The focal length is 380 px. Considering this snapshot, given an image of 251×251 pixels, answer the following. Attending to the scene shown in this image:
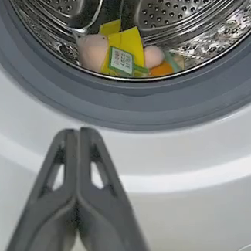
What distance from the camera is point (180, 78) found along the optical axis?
1.566 ft

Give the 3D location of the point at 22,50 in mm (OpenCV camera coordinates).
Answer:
(-107, -77, 375)

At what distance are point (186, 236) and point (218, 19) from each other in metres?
0.41

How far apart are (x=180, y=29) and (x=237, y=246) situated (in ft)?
1.38

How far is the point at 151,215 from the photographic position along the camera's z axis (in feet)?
1.62

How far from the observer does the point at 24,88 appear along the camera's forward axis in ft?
1.30

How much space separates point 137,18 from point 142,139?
376 mm

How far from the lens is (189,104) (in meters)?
0.42

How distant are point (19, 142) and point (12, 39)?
0.13 meters

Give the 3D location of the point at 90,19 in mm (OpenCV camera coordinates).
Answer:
(-73, -209, 738)

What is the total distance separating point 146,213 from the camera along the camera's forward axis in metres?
0.49

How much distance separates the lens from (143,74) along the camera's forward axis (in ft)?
1.69

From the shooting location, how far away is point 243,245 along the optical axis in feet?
1.77

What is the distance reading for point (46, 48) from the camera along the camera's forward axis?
43.9cm

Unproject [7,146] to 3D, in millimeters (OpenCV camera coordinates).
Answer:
(-141, 25, 431)

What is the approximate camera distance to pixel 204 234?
0.52 metres
